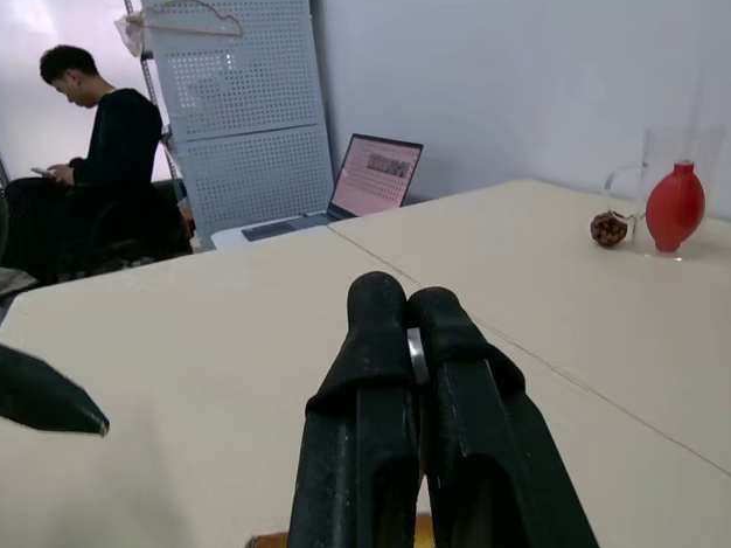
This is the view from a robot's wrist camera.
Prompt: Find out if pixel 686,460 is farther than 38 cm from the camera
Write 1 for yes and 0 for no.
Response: 0

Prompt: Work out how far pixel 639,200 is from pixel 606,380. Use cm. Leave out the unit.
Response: 26.2

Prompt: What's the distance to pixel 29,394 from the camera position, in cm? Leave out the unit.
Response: 16.8

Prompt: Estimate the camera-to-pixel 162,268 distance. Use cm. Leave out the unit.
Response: 56.6

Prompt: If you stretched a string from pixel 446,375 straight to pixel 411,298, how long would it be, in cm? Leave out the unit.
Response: 3.3

